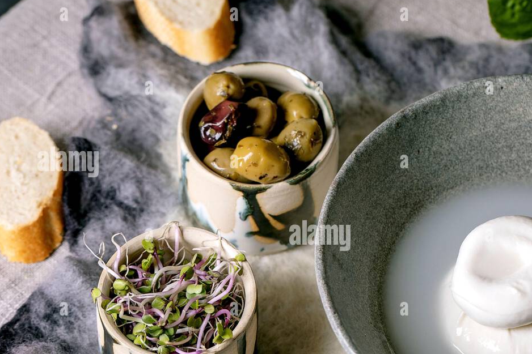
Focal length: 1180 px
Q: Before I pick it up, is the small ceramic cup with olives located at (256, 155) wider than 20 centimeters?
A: Nope.
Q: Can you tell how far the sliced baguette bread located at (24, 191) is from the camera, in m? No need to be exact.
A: 0.64 meters.
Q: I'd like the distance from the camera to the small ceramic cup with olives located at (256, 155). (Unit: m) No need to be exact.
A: 0.59 meters.
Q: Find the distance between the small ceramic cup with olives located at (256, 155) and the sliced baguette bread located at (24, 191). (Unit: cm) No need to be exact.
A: 14 centimeters.
